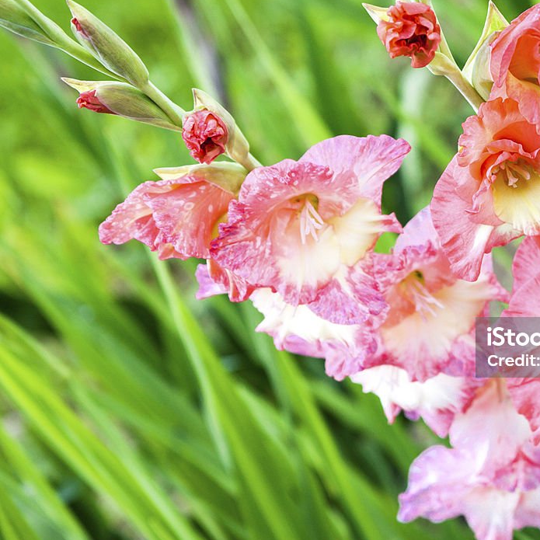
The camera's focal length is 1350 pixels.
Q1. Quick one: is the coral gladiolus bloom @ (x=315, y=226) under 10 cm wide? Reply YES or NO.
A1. YES

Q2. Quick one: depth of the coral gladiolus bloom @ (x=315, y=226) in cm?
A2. 54.3 cm

